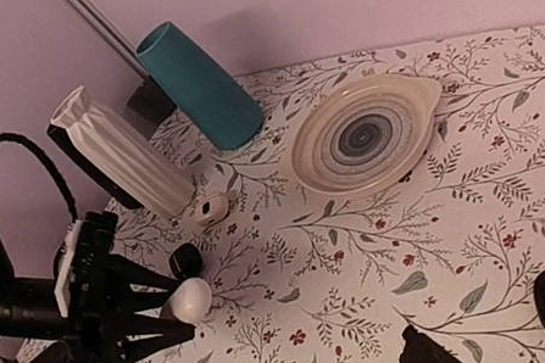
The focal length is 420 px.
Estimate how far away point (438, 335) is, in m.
0.289
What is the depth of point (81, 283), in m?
0.295
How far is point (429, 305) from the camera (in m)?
0.312
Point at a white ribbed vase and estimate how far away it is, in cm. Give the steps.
Pixel: (105, 139)
Edge pixels: (107, 174), (140, 135)
Apparent size = √((140 − 107)² + (174 − 135)²) = 51 px
True size ≈ 7.4 cm
Distance from the camera = focal length × true size / apparent size = 420 × 7.4 / 51 = 60.9 cm
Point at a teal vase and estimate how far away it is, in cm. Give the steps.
Pixel: (198, 84)
Edge pixels: (147, 36), (250, 138)
Apparent size = √((250 − 147)² + (138 − 36)²) = 145 px
True size ≈ 22.2 cm
Distance from the camera = focal length × true size / apparent size = 420 × 22.2 / 145 = 64.3 cm
